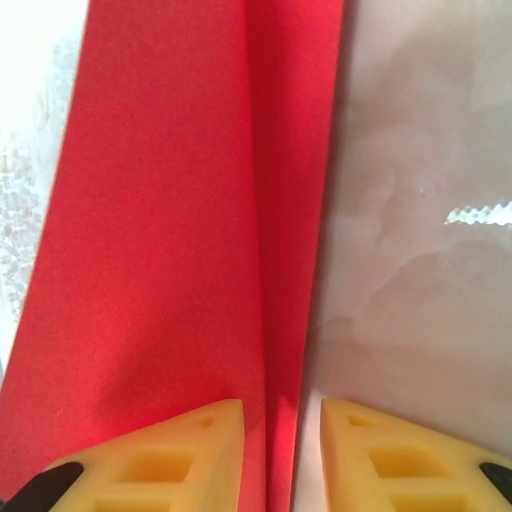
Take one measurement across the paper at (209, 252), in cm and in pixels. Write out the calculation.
True size ≈ 5.2 cm
Edge pixels: (41, 234), (315, 264)
Size in pixels = √((315 − 41)² + (264 − 234)²) = 276 px
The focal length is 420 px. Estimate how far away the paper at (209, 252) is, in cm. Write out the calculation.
Distance from the camera = focal length × true size / size in pixels = 420 × 5.2 / 276 = 7.9 cm
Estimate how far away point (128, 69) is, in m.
0.07
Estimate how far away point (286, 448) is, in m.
0.11
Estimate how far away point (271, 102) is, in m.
0.08
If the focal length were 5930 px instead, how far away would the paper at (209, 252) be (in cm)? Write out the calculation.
Distance from the camera = focal length × true size / size in pixels = 5930 × 5.2 / 276 = 111.7 cm
